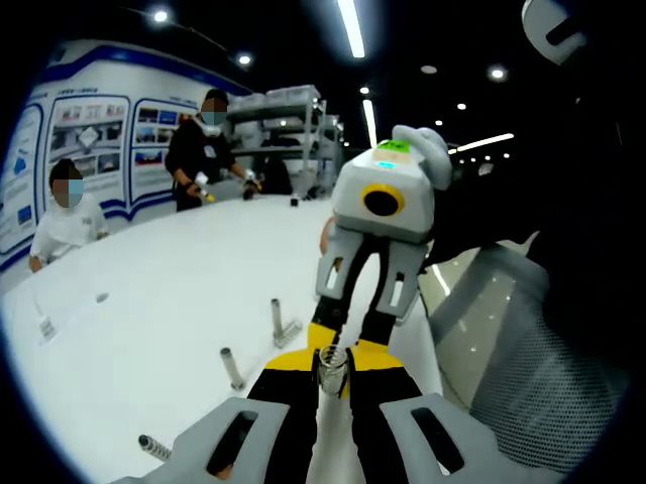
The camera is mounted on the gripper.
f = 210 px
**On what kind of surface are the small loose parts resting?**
They are resting on a smooth white tabletop.

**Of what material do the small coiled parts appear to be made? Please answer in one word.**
Metal

**I need to know which of the spring at pixel (x=332, y=368) and the surface at (x=291, y=127) is farther from the camera.**
the surface at (x=291, y=127)

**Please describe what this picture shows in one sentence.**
A gripper with black and yellow fingers holds a small coiled part in front of another, similar gripper above a white table, while two people are visible in the background near a wall of posters.

**Please identify which of the surface at (x=229, y=121) and the surface at (x=183, y=339) is nearest the camera.**
the surface at (x=183, y=339)

**I'd like the distance from the camera to the surface at (x=268, y=226).**
about 3 ft

**Camera distance of the surface at (x=236, y=147)?**
about 8 ft

